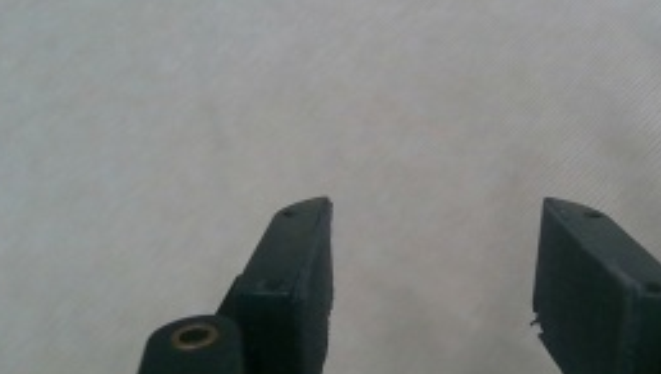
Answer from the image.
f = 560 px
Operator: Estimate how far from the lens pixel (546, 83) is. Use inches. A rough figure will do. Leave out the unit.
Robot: 7
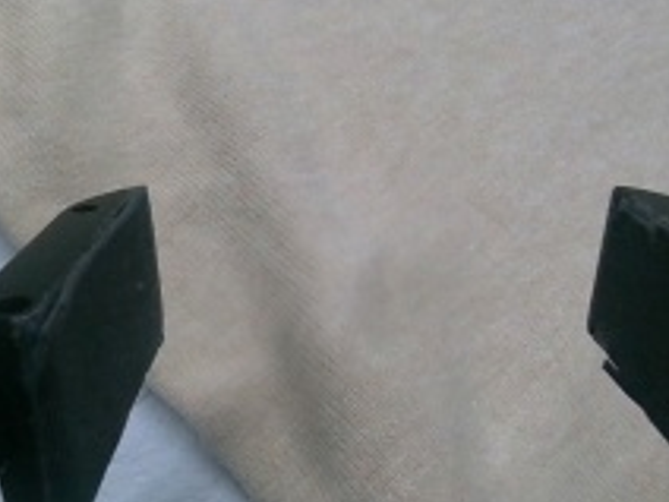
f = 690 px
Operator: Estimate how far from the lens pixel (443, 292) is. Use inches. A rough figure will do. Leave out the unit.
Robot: 6
